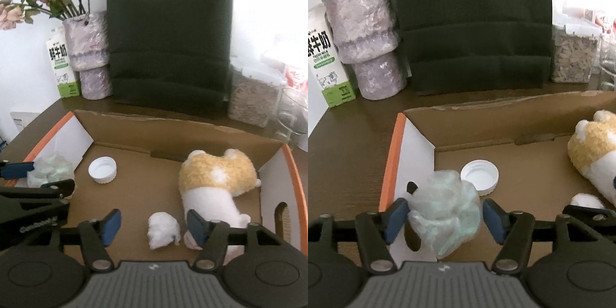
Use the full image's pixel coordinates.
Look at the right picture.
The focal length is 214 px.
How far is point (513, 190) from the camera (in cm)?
22.7
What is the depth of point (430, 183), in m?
0.151
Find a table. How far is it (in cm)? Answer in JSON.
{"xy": [338, 154], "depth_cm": 32.3}
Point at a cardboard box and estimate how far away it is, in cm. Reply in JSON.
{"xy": [504, 108], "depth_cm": 23.9}
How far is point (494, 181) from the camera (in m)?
0.221
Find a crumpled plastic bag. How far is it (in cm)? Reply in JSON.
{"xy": [445, 216], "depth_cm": 13.6}
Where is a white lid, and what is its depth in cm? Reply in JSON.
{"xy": [480, 177], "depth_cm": 22.7}
